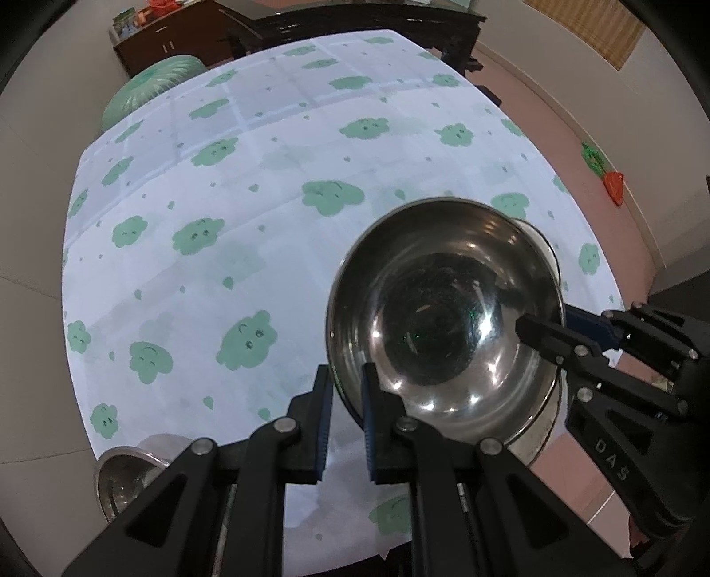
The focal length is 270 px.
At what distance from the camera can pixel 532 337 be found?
0.401 ft

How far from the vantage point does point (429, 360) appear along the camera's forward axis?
0.499ft

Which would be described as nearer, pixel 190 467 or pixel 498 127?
pixel 190 467

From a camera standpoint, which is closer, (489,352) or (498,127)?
(489,352)

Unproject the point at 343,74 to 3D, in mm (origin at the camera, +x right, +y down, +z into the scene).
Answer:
(-7, -387, 339)

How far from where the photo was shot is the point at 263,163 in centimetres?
28.9

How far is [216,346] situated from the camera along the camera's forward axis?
243mm

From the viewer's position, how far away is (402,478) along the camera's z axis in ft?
0.213

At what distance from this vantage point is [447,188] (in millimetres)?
289

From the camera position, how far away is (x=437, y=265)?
5.87 inches

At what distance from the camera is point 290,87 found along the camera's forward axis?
0.328 metres

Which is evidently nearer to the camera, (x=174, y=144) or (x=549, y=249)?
(x=549, y=249)

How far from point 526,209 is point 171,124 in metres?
0.564

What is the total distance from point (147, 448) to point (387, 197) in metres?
0.391

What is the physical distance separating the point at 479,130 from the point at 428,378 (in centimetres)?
38.2

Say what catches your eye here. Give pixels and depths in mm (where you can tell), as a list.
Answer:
- small steel bowl [128, 471]
- large shiny steel bowl [443, 310]: 156 mm

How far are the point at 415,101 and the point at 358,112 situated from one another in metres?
0.100

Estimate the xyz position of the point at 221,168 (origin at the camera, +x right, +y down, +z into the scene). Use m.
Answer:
(-0.160, -0.171, 0.287)
